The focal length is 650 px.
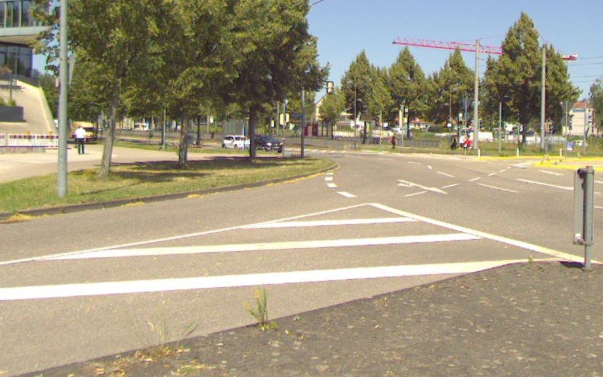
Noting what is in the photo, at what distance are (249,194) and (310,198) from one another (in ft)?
4.93

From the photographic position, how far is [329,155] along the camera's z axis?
3319 cm

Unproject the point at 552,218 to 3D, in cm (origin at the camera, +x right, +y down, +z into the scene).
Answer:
(412, 46, 1064)

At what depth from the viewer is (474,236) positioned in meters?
8.97

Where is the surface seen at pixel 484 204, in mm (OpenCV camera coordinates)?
(3586, 296, 12708)

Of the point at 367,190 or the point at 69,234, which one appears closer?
the point at 69,234

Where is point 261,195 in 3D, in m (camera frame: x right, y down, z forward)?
(-0.88, 0.13, 14.44)

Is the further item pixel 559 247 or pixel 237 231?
pixel 237 231

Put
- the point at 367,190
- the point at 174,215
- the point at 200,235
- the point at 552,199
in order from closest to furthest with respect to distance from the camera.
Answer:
the point at 200,235 < the point at 174,215 < the point at 552,199 < the point at 367,190

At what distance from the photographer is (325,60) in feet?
113

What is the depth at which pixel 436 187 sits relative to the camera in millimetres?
16139

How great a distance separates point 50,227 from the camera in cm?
968

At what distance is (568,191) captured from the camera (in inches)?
260

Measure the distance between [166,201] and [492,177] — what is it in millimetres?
10184

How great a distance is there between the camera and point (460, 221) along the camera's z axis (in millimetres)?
10412

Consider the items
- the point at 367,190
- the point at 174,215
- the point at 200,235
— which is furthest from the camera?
the point at 367,190

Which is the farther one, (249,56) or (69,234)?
(249,56)

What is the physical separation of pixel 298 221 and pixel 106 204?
4341mm

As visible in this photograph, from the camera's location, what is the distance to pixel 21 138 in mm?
40999

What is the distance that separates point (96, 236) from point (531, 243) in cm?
586

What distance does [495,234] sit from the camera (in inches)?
360

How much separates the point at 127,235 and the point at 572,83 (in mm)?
71286

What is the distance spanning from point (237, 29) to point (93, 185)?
1071 cm
